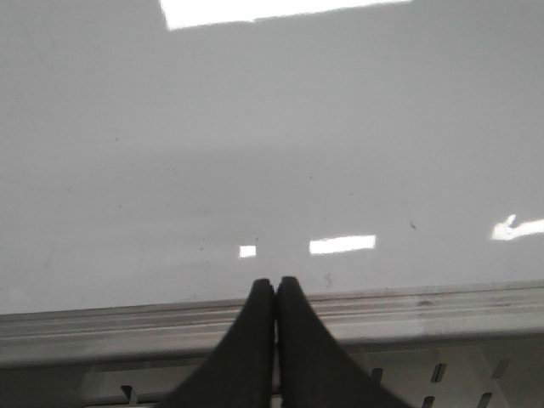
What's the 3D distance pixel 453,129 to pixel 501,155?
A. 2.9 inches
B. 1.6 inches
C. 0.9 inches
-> C.
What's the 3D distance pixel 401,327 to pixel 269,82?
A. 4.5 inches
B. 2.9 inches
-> A.
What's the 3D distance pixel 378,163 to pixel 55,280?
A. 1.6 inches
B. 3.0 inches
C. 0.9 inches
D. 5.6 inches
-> D.
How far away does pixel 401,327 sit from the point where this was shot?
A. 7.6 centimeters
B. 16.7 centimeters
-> B.
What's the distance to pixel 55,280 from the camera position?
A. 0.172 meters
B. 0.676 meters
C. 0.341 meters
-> A.
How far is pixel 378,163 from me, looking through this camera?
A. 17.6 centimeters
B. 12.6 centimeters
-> A.
